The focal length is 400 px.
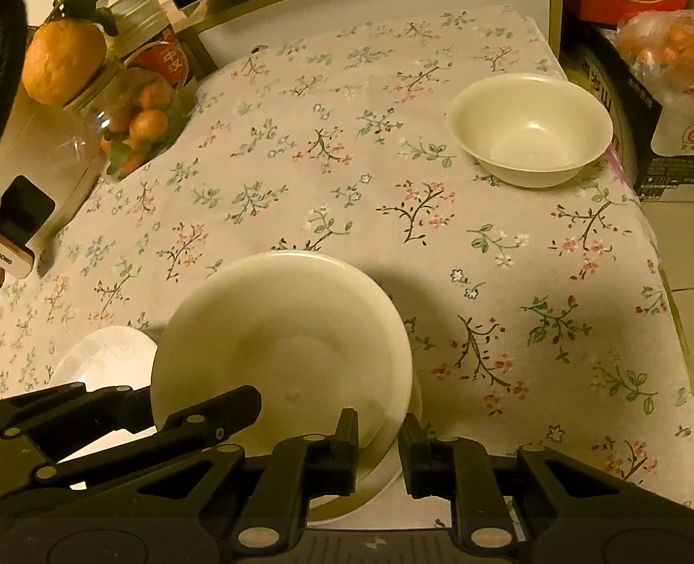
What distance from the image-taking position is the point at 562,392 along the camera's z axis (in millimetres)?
196

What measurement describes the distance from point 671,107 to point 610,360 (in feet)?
1.43

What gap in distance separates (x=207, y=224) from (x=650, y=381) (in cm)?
36.0

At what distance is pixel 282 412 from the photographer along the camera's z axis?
185mm

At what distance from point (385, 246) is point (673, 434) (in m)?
0.23

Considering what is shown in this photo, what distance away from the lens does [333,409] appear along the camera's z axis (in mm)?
180

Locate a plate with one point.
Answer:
(375,494)

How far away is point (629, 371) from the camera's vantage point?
18.8 cm

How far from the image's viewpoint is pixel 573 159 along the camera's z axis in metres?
0.26

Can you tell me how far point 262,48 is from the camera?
0.49 meters

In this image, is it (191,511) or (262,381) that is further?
(262,381)

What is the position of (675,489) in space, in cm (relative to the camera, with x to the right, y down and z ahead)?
(18.8, 11.4, 14.5)

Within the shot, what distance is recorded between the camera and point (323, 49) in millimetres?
427

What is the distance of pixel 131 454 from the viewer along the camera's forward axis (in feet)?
0.34

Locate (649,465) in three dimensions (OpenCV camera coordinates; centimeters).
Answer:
(17.1, 10.0, 15.8)

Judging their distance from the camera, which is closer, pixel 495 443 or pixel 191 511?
pixel 191 511

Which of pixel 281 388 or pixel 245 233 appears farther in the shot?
pixel 245 233
